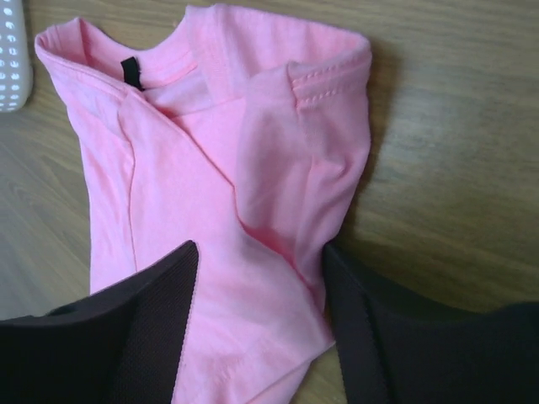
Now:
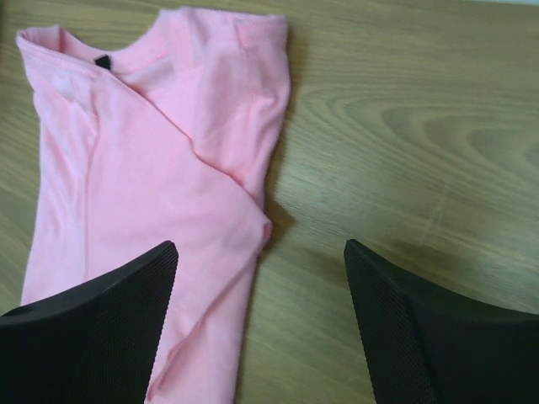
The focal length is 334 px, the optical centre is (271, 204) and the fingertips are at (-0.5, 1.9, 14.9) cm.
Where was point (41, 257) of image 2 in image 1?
[100, 273]
